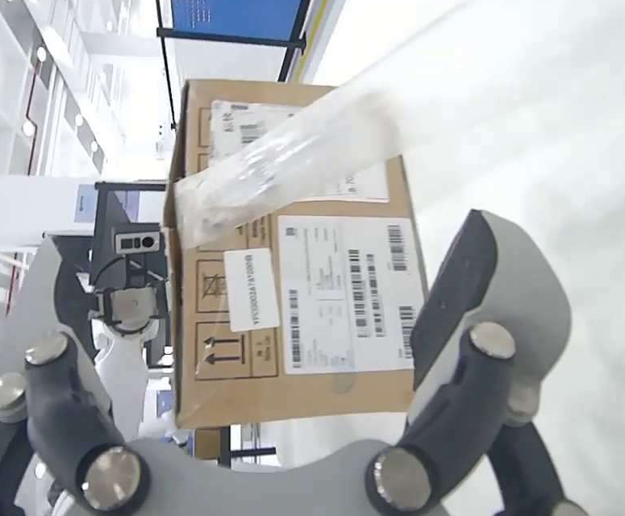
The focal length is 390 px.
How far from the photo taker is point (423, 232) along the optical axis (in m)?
0.282

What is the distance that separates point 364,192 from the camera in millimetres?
282

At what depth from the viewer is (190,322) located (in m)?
0.240

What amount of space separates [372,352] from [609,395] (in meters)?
0.125

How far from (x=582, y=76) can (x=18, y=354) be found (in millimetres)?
210

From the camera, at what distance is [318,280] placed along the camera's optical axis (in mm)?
261

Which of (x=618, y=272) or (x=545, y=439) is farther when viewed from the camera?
(x=545, y=439)

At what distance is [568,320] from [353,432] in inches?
15.43

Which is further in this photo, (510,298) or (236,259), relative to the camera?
(236,259)

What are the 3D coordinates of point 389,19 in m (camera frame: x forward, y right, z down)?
(0.300, 0.064, -0.192)

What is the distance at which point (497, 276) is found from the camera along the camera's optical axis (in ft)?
0.277

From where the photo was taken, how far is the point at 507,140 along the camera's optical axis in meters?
0.199

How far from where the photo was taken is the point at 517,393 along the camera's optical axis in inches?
3.28

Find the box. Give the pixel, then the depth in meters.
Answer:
(297, 319), 0.253 meters

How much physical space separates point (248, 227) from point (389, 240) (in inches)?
3.88

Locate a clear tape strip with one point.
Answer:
[336, 124]

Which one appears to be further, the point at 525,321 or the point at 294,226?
the point at 294,226

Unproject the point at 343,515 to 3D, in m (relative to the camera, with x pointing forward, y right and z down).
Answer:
(0.061, 0.004, 0.036)

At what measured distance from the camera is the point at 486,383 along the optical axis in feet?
0.248
